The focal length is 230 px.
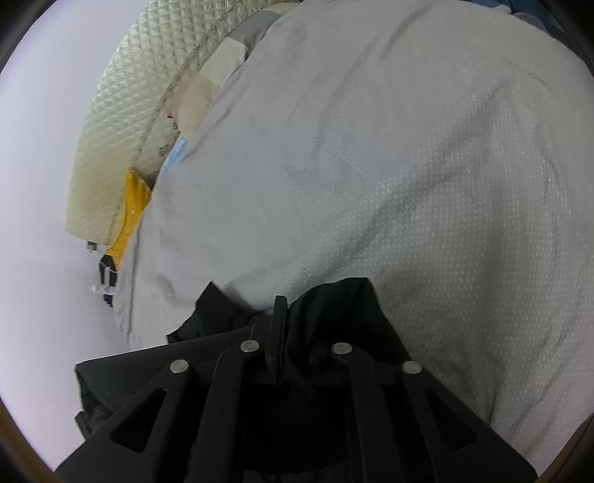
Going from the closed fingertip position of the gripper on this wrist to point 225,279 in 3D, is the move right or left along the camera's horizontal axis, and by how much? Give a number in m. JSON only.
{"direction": "left", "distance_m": 0.117}

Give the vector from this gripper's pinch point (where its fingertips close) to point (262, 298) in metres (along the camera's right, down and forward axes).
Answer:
(-0.043, 0.035, 0.167)

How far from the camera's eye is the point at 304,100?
311mm

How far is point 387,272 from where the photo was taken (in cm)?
18.9

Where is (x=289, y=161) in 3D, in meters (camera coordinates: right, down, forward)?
(-0.007, -0.118, 0.311)

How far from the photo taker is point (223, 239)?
1.280ft

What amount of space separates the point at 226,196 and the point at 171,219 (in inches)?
11.23

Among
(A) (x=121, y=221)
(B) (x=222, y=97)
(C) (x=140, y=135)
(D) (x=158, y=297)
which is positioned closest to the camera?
(B) (x=222, y=97)

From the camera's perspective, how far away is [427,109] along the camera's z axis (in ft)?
0.599

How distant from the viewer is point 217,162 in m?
0.457

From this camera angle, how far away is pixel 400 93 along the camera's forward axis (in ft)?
0.678

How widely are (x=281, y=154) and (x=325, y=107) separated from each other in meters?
0.097

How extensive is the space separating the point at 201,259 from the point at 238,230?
13.2cm

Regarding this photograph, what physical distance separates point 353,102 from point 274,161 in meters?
0.147

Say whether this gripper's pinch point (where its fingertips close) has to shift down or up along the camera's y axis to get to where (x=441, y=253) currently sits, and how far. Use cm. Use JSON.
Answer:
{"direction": "up", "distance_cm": 3.0}

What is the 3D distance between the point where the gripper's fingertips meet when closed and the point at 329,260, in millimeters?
115

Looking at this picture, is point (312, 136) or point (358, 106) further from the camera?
point (312, 136)

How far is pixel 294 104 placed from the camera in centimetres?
32.5

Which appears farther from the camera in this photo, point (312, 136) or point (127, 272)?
point (127, 272)

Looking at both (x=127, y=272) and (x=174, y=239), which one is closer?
(x=174, y=239)

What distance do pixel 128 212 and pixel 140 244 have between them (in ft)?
0.911

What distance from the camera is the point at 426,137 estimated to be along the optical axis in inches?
6.94

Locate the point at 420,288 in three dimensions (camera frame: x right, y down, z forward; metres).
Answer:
(0.104, 0.036, 0.166)

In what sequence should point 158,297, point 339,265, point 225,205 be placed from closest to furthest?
1. point 339,265
2. point 225,205
3. point 158,297

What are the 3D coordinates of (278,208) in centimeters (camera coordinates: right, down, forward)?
(-2.1, -5.0, 31.0)

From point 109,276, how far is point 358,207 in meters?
1.708

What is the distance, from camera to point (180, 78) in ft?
2.295
